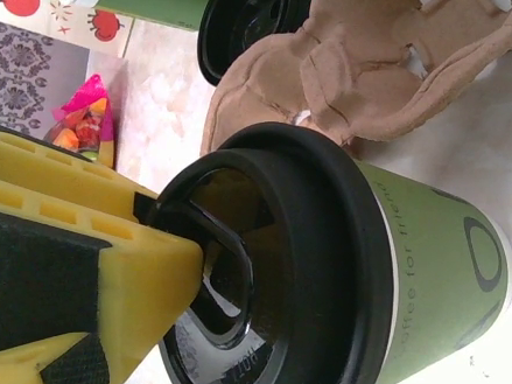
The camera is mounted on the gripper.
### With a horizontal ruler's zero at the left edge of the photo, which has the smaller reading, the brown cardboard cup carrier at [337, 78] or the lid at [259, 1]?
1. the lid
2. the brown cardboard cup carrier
1

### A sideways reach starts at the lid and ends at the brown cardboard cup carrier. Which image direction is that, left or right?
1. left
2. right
2

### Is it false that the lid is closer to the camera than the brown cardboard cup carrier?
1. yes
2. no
1

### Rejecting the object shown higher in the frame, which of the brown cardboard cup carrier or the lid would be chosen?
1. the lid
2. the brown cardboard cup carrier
2

